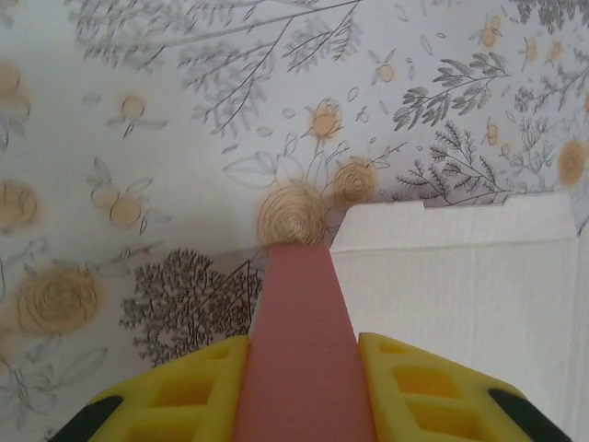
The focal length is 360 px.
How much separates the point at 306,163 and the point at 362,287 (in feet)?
0.23

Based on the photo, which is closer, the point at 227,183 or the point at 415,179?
the point at 227,183

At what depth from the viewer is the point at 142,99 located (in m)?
0.14

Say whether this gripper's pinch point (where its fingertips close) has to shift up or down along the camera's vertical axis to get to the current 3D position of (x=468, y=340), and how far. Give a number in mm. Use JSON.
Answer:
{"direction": "down", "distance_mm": 35}

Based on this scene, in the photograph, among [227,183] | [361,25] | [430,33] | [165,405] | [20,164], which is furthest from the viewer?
[430,33]

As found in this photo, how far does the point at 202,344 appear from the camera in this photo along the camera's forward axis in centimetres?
17.1

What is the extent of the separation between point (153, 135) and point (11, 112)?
0.05 metres

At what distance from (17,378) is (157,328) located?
53mm

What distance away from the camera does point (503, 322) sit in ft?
0.71

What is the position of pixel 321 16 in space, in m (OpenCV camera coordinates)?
(0.012, -0.101, 0.175)

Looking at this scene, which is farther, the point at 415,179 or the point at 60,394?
the point at 415,179

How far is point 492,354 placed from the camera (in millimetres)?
215

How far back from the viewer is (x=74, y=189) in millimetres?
138

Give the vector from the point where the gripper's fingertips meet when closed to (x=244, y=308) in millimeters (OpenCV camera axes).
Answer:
(-28, 9, 84)

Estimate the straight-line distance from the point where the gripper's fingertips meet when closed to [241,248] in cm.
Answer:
8.7

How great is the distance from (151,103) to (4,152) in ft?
0.18

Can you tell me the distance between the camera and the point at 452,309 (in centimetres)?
20.3

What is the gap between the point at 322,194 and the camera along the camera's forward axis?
0.19 meters

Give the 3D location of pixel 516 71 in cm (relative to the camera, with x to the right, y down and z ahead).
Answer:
(15.3, -10.5, 24.8)

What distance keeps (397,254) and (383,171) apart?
48 mm

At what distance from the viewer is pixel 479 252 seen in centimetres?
20.8

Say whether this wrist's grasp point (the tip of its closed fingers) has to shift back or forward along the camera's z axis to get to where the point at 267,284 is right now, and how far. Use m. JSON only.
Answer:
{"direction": "forward", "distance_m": 0.030}

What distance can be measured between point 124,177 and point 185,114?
0.04 m

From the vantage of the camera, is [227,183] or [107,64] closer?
[107,64]

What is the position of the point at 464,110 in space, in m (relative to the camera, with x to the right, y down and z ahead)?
(0.107, -0.071, 0.229)

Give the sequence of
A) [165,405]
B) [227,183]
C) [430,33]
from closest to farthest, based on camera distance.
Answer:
[165,405] → [227,183] → [430,33]

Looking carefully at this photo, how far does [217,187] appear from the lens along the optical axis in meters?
0.16
